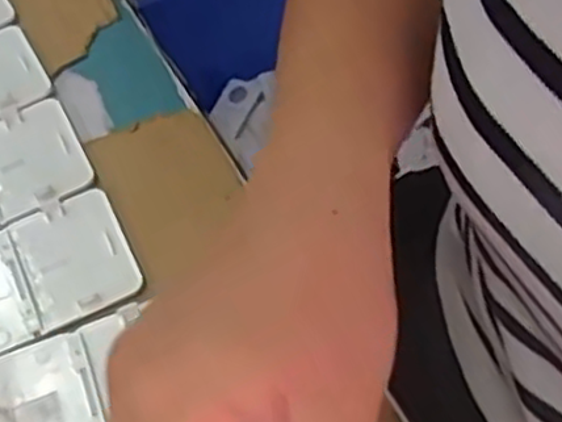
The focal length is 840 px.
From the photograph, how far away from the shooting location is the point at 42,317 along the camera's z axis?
1.054 feet

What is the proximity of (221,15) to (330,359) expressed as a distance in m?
0.91

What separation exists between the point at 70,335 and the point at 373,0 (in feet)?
0.55

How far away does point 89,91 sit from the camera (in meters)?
0.38

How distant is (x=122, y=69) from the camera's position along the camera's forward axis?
0.39 meters

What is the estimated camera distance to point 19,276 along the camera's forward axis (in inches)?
13.00

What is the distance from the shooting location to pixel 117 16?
0.41 metres

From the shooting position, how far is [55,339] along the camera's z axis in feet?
1.03

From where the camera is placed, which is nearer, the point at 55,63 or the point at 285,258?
the point at 285,258

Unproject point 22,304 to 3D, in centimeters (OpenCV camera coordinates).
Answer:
(-10.0, 3.6, 32.3)

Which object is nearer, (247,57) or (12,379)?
(12,379)

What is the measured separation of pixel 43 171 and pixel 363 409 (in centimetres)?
19.5

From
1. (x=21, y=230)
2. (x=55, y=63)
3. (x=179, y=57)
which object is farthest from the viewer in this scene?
(x=179, y=57)

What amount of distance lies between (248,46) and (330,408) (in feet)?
3.19

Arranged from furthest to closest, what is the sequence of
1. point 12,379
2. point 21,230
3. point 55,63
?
point 55,63, point 21,230, point 12,379

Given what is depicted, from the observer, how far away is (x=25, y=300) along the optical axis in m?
0.32

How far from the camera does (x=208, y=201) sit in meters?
0.34

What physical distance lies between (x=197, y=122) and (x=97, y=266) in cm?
8.0

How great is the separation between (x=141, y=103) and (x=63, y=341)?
118mm

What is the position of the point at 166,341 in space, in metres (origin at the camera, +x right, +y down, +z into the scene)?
(-0.029, 0.033, 0.213)

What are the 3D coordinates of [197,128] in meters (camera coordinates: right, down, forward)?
(-0.037, -0.037, 0.368)

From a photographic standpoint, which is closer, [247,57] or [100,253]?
[100,253]

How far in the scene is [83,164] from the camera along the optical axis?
353 millimetres
